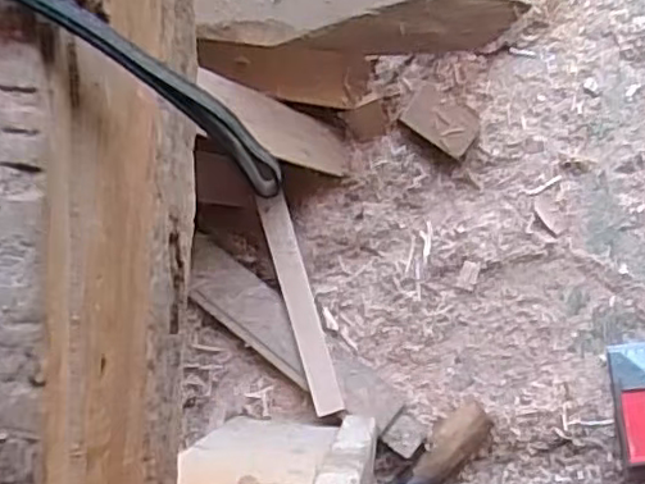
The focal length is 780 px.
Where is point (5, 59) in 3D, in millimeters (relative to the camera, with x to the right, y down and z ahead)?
(-57, -33, 148)

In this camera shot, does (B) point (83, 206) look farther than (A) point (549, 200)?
No

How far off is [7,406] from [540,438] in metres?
0.72

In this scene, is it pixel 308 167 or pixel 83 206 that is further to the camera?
pixel 308 167

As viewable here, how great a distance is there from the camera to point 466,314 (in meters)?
0.81

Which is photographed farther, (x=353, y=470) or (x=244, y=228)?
(x=244, y=228)

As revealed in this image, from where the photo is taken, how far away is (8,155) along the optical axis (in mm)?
147

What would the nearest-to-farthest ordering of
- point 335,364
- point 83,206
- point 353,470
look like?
point 83,206 < point 353,470 < point 335,364

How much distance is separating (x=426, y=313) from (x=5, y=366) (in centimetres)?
69.7

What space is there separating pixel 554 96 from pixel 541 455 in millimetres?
380

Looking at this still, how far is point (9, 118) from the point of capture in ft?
0.48

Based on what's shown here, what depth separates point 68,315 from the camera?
0.15 metres

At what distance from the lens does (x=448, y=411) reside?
802mm

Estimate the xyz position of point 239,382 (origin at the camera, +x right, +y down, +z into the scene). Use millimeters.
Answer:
(-85, 144, 804)

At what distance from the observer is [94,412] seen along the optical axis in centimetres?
15.6

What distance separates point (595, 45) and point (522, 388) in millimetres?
376

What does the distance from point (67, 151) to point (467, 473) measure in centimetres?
71.7

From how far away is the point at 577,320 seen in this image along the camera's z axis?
805 millimetres

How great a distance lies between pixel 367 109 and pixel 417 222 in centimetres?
12.9

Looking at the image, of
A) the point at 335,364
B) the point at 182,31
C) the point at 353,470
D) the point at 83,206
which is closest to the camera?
the point at 83,206

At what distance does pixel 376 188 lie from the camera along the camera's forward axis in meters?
0.83

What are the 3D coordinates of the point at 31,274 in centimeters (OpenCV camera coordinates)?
(-5.2, 0.6, 14.4)

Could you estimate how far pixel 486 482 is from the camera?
79.2cm
